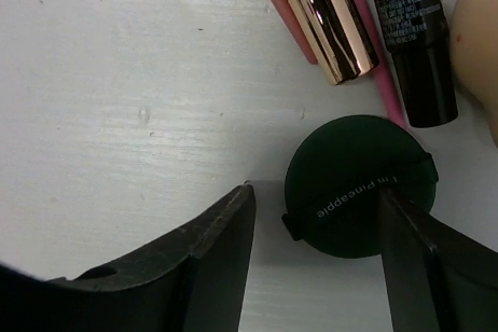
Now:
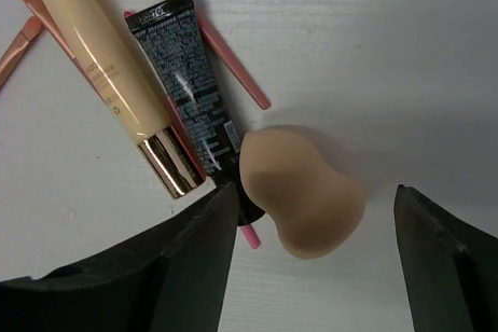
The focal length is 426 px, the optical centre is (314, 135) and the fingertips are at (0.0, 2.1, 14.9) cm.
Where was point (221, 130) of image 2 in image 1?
out of view
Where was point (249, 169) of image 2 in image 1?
[476, 34]
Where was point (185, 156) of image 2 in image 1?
[360, 21]
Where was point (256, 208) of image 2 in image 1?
[451, 105]
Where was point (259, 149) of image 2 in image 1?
[489, 6]
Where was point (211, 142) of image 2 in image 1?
out of view
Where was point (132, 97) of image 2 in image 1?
out of view
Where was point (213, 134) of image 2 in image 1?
out of view
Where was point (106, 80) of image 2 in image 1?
out of view
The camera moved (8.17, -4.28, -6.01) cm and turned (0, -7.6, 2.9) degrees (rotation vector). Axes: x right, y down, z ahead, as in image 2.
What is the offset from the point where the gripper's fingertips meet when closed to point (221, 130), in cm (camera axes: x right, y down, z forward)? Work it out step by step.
Match in image 1: out of view, so can't triangulate
Estimated depth ≈ 17.0 cm
Right of the camera = (x − centre x) × depth / focal length = (221 − 314) × 17.0 / 426 = -3.7 cm
Down from the camera = (y − centre y) × depth / focal length = (130 − 135) × 17.0 / 426 = -0.2 cm
Offset = (right, down, depth) − fingertips = (-3.7, -0.2, 17.0) − (0.0, 2.1, 14.9) = (-3.7, -2.3, 2.1) cm
Between the fingers? no
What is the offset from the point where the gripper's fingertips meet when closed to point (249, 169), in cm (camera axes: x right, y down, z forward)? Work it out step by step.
Match in image 1: (476, 34)
Lens distortion: small
Corrected for the turn = (476, 34) rotated by (0, 7.6, -2.9) degrees = (539, 18)
Parallax in x = 539 − 249 = 290 px
Pixels from centre = 539 − 314 = 225 px
Depth = (focal length × move right − pixels from centre × move ahead) / parallax = (426 × 8.17 − 225 × (-6.01)) / 290 = (3480.42 − (-1352.25)) / 290 = 4832.67 / 290 = 16.7 cm
Right of the camera = (x − centre x) × depth / focal length = (249 − 314) × 16.7 / 426 = -2.5 cm
Down from the camera = (y − centre y) × depth / focal length = (169 − 135) × 16.7 / 426 = 1.3 cm
Offset = (right, down, depth) − fingertips = (-2.5, 1.3, 16.7) − (0.0, 2.1, 14.9) = (-2.5, -0.8, 1.8) cm
Between the fingers? no
